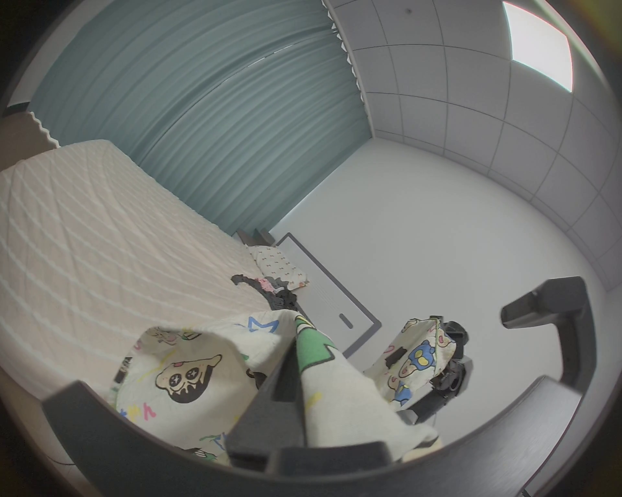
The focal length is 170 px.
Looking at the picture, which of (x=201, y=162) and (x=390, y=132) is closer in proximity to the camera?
(x=201, y=162)

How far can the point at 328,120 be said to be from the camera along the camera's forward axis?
5.893 ft

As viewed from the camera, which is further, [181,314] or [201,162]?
[201,162]

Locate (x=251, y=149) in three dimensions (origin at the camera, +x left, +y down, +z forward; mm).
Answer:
(608, -1023, 1533)

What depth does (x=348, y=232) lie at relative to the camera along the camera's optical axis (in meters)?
1.74

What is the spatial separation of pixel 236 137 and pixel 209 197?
2.202ft

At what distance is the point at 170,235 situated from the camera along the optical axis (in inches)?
28.58

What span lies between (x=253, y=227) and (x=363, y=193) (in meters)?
1.45

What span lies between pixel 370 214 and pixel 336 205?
1.504 feet

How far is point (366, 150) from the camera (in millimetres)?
2263

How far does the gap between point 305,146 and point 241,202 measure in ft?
3.37

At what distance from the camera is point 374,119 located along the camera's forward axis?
2.05 m

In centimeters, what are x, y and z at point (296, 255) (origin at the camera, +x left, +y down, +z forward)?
(15.2, 8.3, 185.9)

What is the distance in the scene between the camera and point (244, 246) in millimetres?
1733

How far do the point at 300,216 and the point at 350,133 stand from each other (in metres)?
1.43

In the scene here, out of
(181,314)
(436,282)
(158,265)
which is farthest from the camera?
(436,282)

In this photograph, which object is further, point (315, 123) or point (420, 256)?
point (315, 123)

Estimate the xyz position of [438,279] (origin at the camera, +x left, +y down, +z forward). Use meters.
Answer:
(-1.044, 0.255, 1.147)

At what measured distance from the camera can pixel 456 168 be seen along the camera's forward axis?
1503 mm

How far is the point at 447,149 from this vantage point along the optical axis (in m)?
1.52

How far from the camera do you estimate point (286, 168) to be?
1.91m

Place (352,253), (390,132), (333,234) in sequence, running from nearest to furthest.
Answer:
(352,253) → (333,234) → (390,132)

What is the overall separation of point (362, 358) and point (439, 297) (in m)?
0.76
